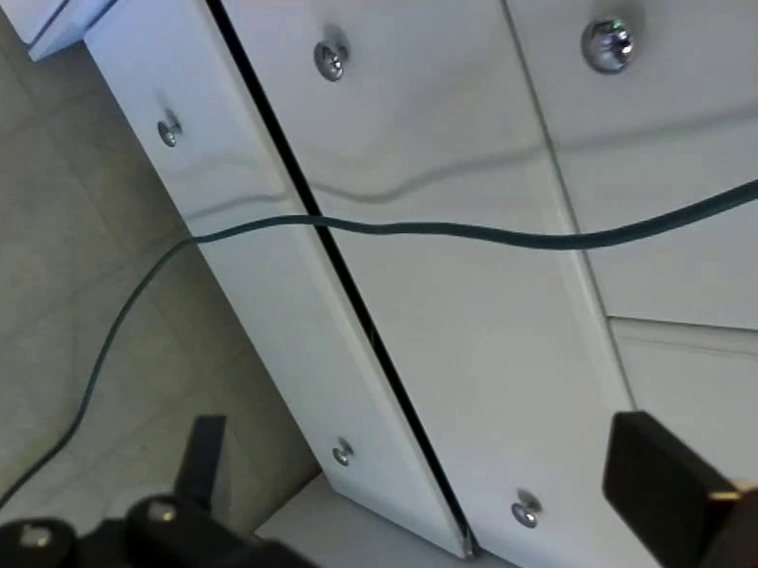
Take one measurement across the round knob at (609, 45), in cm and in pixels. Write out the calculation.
Physical span ≈ 2.6 cm
Edges: (582, 45), (633, 45)
Span in pixels = 633 − 582 = 51 px
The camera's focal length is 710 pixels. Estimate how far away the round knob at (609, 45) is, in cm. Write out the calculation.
Distance = focal length × physical span ÷ span in pixels = 710 × 2.6 ÷ 51 = 36.2 cm
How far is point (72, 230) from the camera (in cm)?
101.6
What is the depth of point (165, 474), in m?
1.14
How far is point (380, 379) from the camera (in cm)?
80.9
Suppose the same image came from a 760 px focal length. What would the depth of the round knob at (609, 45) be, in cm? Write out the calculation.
Distance = focal length × physical span ÷ span in pixels = 760 × 2.6 ÷ 51 = 38.7 cm
